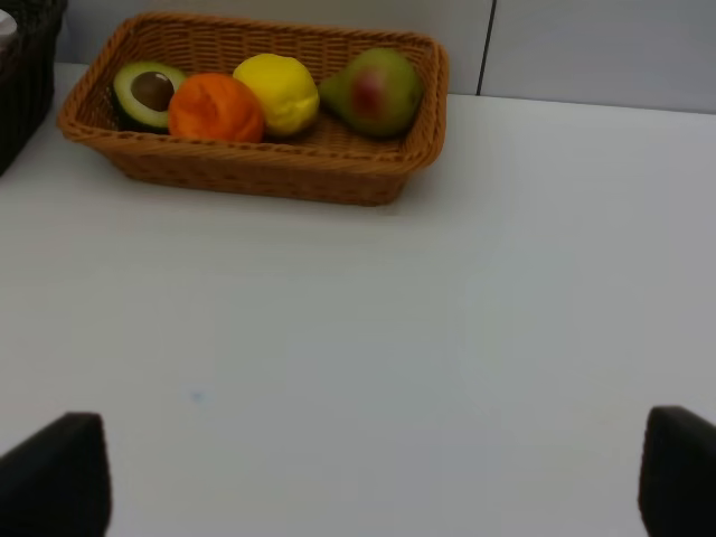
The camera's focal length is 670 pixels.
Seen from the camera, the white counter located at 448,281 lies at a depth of 18.8 inches.
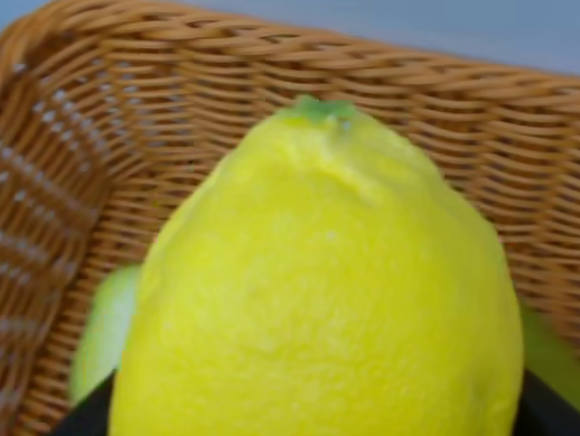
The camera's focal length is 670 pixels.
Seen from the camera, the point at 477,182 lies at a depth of 8.8 inches.
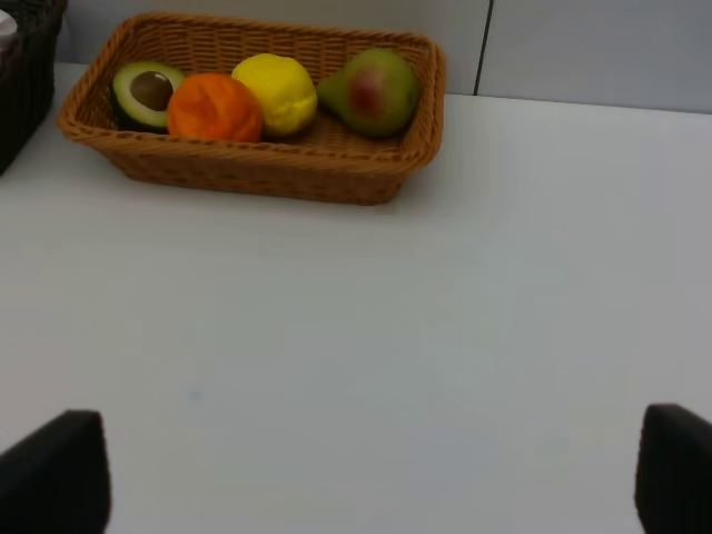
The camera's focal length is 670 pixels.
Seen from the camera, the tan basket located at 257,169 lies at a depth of 19.6 inches.
